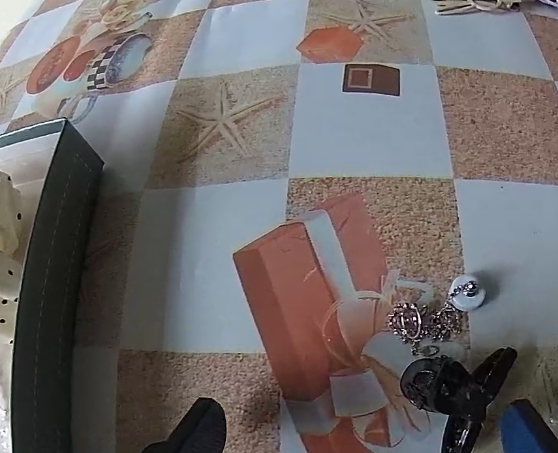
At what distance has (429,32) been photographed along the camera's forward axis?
18.6cm

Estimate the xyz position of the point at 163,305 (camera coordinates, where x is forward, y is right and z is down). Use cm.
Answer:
(14.5, -4.4, 2.8)

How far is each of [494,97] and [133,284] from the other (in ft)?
0.575

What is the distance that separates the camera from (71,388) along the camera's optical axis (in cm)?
13.8

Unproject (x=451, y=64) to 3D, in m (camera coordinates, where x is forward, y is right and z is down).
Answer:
(0.173, 0.079, -0.082)

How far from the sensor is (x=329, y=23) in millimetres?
197

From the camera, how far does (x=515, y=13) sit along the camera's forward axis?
18.9 cm

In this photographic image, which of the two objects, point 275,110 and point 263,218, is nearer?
point 263,218

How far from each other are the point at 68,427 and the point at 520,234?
7.54 inches

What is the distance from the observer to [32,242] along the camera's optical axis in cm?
12.7

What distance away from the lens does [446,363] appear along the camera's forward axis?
0.103m

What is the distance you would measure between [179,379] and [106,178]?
0.099 m

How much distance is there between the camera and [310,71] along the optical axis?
0.182 metres

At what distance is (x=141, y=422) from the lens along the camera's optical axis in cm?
12.8

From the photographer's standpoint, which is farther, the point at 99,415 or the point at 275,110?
the point at 275,110

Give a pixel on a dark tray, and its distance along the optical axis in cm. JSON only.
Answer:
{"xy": [55, 265], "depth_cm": 14.0}

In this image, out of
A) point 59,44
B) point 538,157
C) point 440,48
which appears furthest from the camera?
point 59,44
